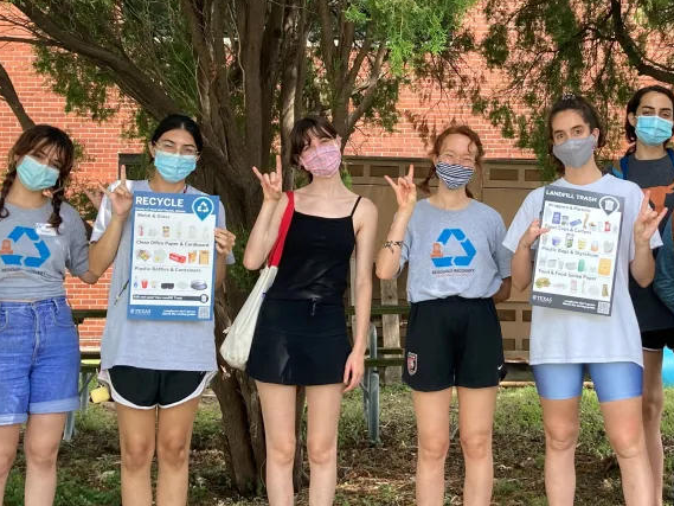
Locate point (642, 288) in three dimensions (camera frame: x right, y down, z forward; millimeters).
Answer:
(1499, 174, 4858)

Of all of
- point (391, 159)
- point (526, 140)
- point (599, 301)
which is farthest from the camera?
point (391, 159)

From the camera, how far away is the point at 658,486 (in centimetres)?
513

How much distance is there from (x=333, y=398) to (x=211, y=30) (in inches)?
104

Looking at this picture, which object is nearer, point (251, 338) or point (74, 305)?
point (251, 338)

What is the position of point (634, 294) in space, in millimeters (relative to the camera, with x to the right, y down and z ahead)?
(1464, 204, 4879)

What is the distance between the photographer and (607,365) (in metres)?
4.41

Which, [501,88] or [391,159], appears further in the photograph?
[391,159]

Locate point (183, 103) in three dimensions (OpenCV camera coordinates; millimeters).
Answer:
(-990, -960, 6437)

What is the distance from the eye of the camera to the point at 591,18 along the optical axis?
318 inches

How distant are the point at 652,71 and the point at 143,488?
213 inches

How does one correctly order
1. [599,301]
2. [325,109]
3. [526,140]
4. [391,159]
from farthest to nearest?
1. [391,159]
2. [526,140]
3. [325,109]
4. [599,301]

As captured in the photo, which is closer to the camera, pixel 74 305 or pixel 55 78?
pixel 55 78

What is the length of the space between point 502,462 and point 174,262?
4.75m

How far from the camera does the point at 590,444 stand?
8.94m

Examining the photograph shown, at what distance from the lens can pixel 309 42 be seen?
747 centimetres

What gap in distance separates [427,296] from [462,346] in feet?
0.93

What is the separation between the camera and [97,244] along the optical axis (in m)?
4.64

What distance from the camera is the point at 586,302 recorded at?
438 cm

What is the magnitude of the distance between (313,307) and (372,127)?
15.5 feet

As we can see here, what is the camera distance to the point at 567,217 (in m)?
4.46

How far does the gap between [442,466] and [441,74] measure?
14.5 feet

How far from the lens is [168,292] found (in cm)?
452
